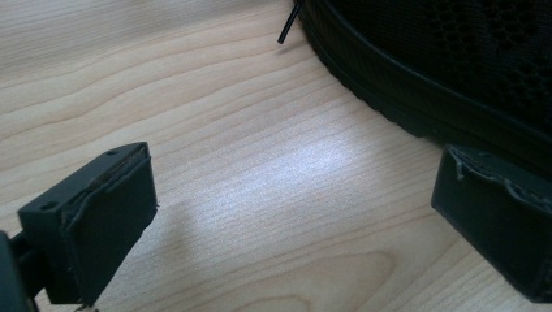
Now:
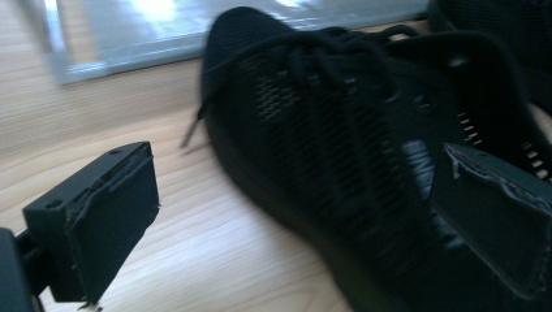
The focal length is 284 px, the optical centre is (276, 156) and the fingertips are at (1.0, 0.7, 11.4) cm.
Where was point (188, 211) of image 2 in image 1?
[288, 119]
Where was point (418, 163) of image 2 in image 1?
out of view
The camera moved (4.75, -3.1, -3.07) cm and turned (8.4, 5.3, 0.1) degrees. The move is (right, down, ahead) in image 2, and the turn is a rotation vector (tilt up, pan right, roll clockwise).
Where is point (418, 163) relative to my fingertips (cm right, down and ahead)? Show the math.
Match in image 1: out of view, so can't triangulate
Depth ~ 14.0 cm
Right of the camera = (x - centre x) * depth / focal length = (418 - 276) * 14.0 / 284 = 7.0 cm
Down from the camera = (y - centre y) * depth / focal length = (163 - 156) * 14.0 / 284 = 0.3 cm
From the fingertips = (right, down, depth) - fingertips = (7.0, 0.3, 14.0) - (1.0, 0.7, 11.4) = (6.0, -0.4, 2.6) cm
Between the fingers? no
